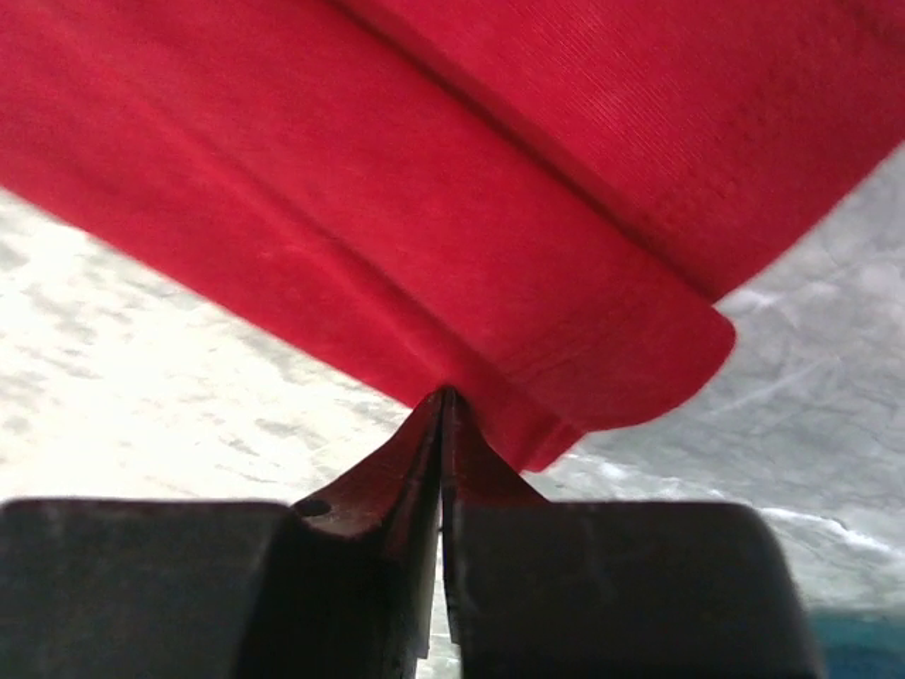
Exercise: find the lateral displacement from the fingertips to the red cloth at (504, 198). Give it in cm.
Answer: right by 1.3 cm
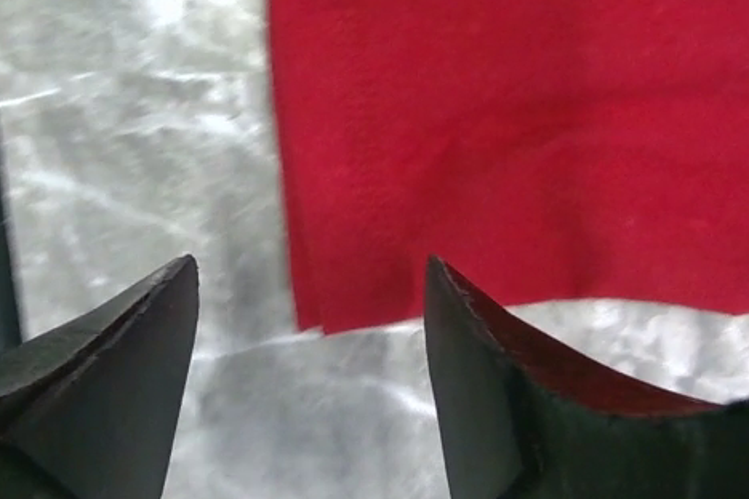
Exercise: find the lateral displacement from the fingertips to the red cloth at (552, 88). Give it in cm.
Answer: right by 6.7 cm
